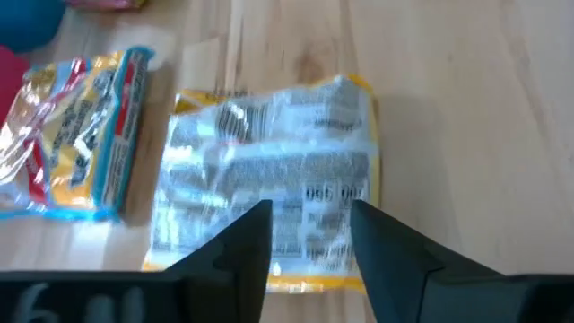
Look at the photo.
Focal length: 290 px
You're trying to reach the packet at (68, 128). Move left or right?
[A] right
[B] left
[B] left
